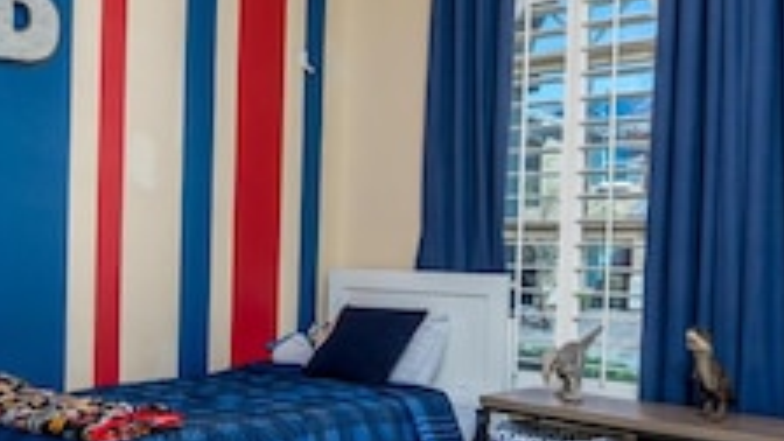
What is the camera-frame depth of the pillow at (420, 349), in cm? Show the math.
Edges: (445, 315), (409, 386)
Actual size across the view ≈ 32.9 cm
Size in pixels = √((445 - 409)² + (386 - 315)²) = 80 px
Focal length ≈ 980 px
Depth = focal length · actual size / size in pixels = 980 · 32.9 / 80 = 403.0 cm
